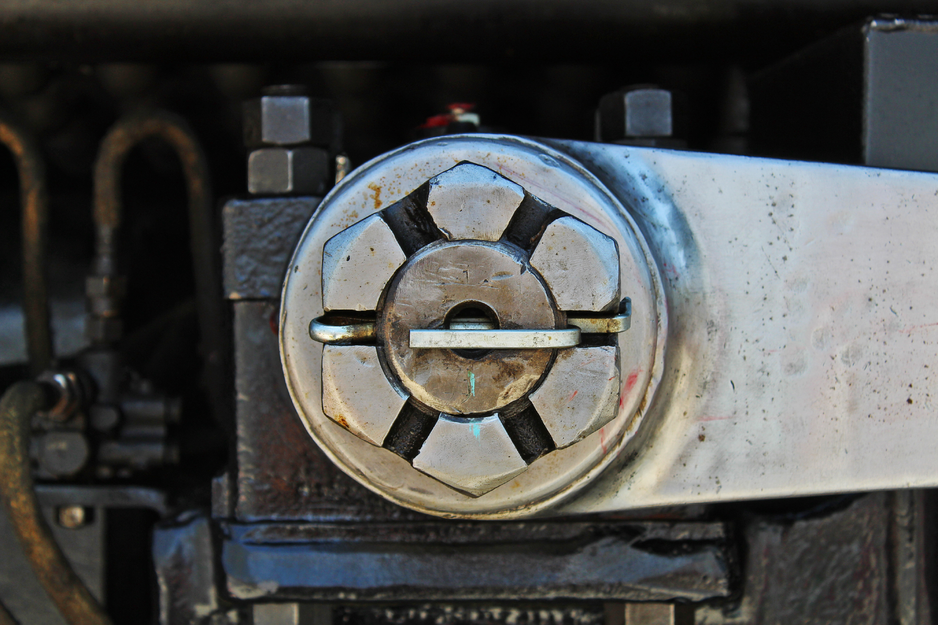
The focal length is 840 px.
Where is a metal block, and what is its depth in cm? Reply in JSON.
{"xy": [477, 562], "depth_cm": 34.9}
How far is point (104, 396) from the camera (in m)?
0.44
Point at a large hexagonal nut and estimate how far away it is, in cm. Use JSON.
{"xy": [288, 119], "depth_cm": 35.3}
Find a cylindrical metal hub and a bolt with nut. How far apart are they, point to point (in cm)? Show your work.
Cylindrical metal hub: at (472, 326), depth: about 29.0 cm
Bolt with nut: at (289, 141), depth: about 35.1 cm
Offset in the image plane: about 10.8 cm
Depth offset = 35.1 - 29.0 = 6.1 cm
Distance = sqrt(offset in the image plane^2 + depth offset^2) = sqrt(10.8^2 + 6.1^2) = 12.4 cm
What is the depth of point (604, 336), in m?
0.30
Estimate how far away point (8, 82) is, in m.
0.45
